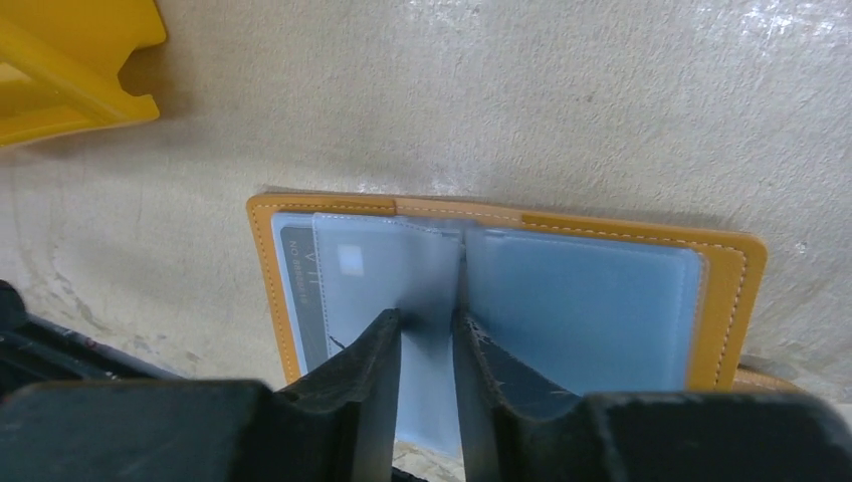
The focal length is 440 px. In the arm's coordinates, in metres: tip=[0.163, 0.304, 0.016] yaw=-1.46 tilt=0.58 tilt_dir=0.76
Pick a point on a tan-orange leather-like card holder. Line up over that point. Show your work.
Tan-orange leather-like card holder: pixel (731, 251)
Spot straight below the gripper: (429, 323)
Gap right in the picture ≈ 0.082 m
Gap up in the picture ≈ 0.037 m
Picture right, in the arm's axes = (cos(yaw), sin(yaw)) = (cos(-1.46), sin(-1.46)) = (0.111, -0.994)
Picture up, in the arm's axes = (-sin(yaw), cos(yaw)) = (0.994, 0.111)
Move = gap right × picture right + gap up × picture up = 0.082 × (0.111, -0.994) + 0.037 × (0.994, 0.111) = (0.046, -0.077) m
Goal = tip + move = (0.163, 0.304) + (0.046, -0.077) = (0.209, 0.227) m
Length of the move = √(0.046² + (-0.077)²) = 0.090 m
Already lined up (within 0.02 m)? 0.090 ≥ 0.02, so no
